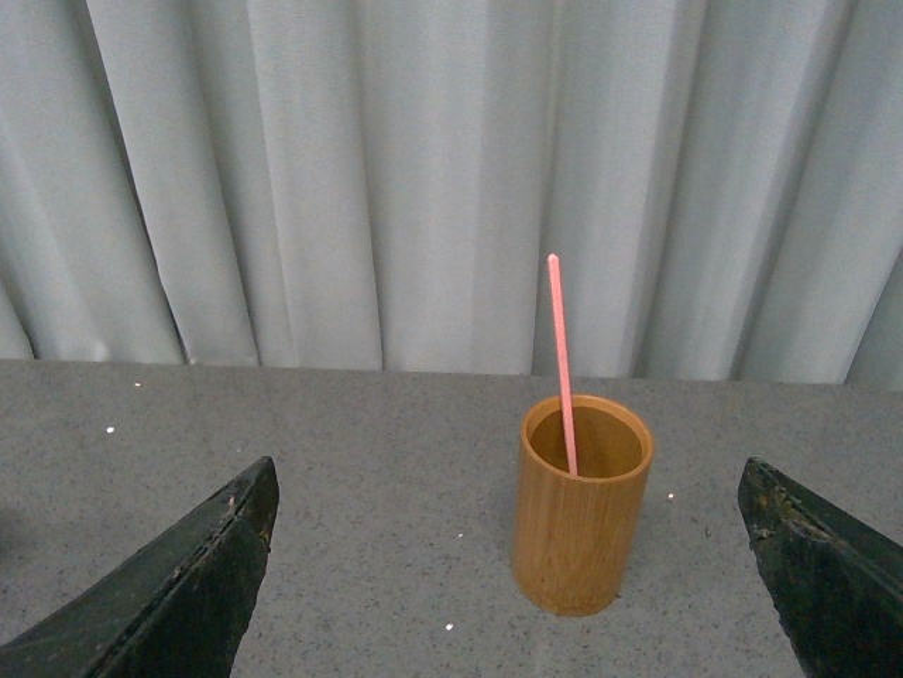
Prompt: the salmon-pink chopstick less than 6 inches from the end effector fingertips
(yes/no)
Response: no

